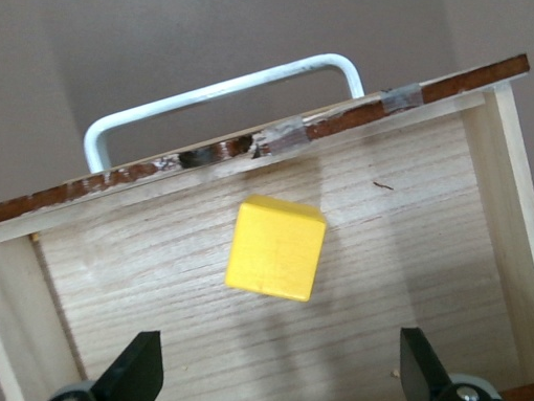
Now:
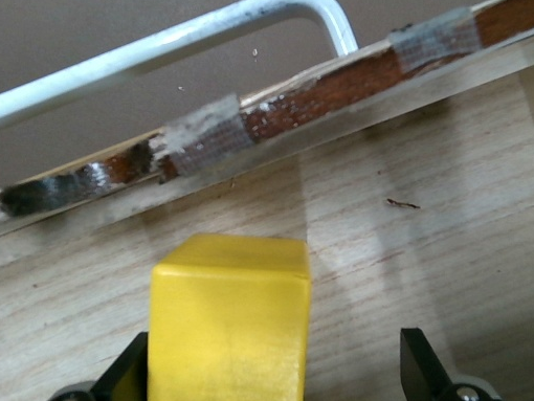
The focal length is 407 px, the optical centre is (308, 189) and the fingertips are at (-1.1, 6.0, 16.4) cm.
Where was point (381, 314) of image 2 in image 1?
[364, 255]
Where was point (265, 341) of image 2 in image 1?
[296, 254]
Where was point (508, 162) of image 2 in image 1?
[450, 166]
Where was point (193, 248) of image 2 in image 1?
[257, 199]
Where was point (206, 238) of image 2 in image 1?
[260, 197]
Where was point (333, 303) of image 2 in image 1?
[334, 245]
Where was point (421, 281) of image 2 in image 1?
[391, 236]
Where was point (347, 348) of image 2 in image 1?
[340, 275]
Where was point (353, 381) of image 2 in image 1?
[343, 298]
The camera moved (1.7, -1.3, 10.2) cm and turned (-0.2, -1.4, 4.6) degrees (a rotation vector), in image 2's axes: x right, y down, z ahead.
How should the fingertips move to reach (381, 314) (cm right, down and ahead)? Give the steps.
Same point in image 1: (364, 255)
Lens distortion: small
With the camera's turn undone = (364, 255) rotated by (0.2, 1.4, -4.6) degrees = (379, 249)
Parallax in y = 249 - 314 = -65 px
Pixels from centre = 249 - 189 = 60 px
Depth = (focal length * move down - pixels from centre * move ahead) / parallax = (407 * (-1.3) - 60 * 10.2) / (-65) = (-529.1 - 612) / (-65) = -1141.1 / (-65) = 17.6 cm
Right of the camera = (x - centre x) * depth / focal length = (381 - 308) * 17.6 / 407 = 3.2 cm
Down from the camera = (y - centre y) * depth / focal length = (314 - 189) * 17.6 / 407 = 5.4 cm
Offset = (right, down, depth) - fingertips = (3.2, 5.4, 17.6) - (-1.1, 6.0, 16.4) = (4.3, -0.6, 1.2) cm
Between the fingers? maybe
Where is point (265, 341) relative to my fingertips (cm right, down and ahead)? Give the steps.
Same point in image 1: (296, 254)
Lens distortion: small
With the camera's turn undone = (296, 254) rotated by (0.2, 1.4, -4.6) degrees = (311, 253)
Parallax in y = 253 - 341 = -88 px
Pixels from centre = 253 - 189 = 64 px
Depth = (focal length * move down - pixels from centre * move ahead) / parallax = (407 * (-1.3) - 64 * 10.2) / (-88) = (-529.1 - 652.8) / (-88) = -1181.9 / (-88) = 13.4 cm
Right of the camera = (x - centre x) * depth / focal length = (265 - 308) * 13.4 / 407 = -1.4 cm
Down from the camera = (y - centre y) * depth / focal length = (341 - 189) * 13.4 / 407 = 5.0 cm
Offset = (right, down, depth) - fingertips = (-1.4, 5.0, 13.4) - (-1.1, 6.0, 16.4) = (-0.3, -1.0, -3.0) cm
Between the fingers? maybe
